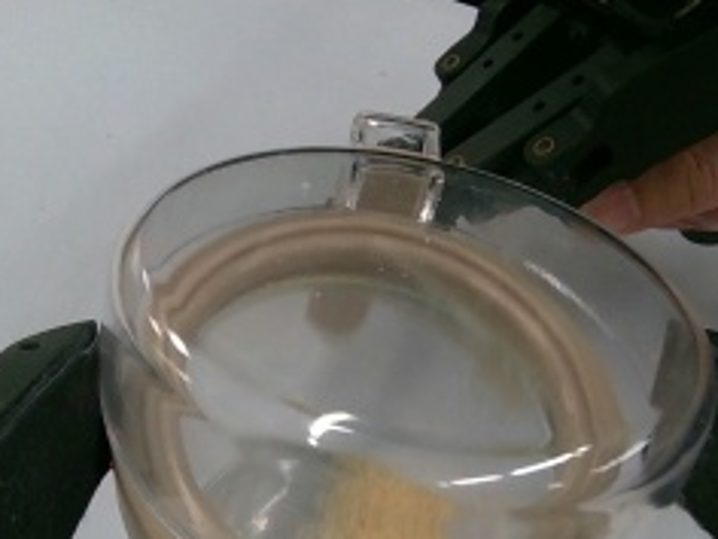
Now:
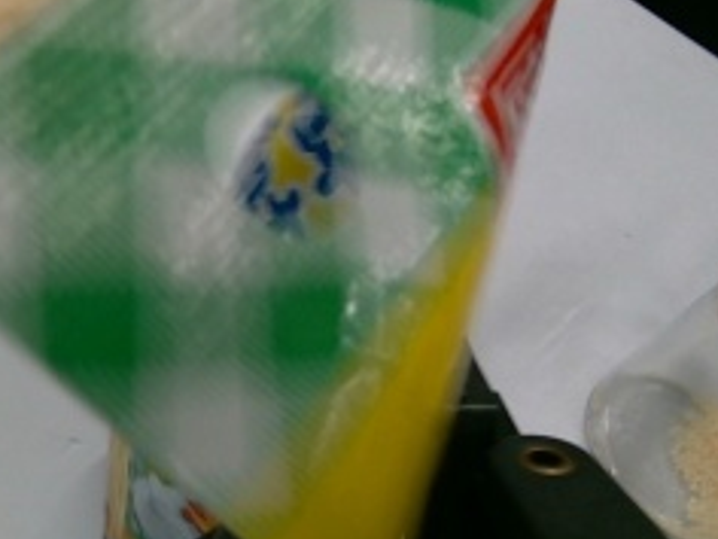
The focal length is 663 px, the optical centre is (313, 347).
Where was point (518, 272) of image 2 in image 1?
hidden
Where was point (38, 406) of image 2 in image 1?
out of view
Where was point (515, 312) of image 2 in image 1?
hidden
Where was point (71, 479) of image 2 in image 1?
out of view
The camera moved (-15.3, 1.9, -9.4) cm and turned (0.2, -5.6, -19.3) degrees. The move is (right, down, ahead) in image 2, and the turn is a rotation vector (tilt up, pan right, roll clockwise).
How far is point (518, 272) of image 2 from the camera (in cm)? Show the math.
Same point in image 1: hidden, so can't triangulate
Depth by eye: about 30.3 cm
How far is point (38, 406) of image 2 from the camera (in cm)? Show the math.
Same point in image 1: out of view, so can't triangulate
Depth by eye: about 21.2 cm
